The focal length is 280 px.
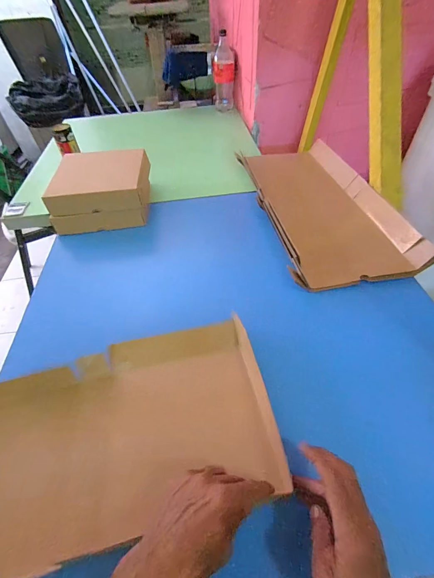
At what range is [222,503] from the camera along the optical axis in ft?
0.890

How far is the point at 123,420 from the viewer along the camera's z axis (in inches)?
16.91

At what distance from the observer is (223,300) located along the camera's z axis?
2.995 feet

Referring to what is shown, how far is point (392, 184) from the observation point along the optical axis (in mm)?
668

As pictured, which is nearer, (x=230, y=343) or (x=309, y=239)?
(x=230, y=343)

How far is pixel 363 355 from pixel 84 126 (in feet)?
4.943

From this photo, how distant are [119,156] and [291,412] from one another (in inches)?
33.78

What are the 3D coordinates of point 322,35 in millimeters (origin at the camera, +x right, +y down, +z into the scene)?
(338, -815, 908)

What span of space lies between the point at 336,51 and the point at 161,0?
1.090m

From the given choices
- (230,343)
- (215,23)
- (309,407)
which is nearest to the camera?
(230,343)

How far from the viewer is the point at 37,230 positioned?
1278mm

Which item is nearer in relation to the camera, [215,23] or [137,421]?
[137,421]

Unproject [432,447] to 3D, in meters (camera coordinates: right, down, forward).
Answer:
(0.411, 0.303, 0.540)

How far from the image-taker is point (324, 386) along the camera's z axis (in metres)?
0.752

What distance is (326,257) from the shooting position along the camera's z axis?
0.740 m

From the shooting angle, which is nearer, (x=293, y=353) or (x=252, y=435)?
(x=252, y=435)

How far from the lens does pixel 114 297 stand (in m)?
0.774

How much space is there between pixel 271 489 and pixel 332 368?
47.8cm

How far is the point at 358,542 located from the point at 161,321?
2.234 ft

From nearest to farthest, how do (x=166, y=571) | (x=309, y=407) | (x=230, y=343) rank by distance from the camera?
1. (x=166, y=571)
2. (x=230, y=343)
3. (x=309, y=407)

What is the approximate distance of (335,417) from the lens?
2.403 ft

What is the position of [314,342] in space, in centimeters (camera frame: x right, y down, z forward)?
(27.0, 14.8, 78.2)

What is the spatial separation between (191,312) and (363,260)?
19.76 inches
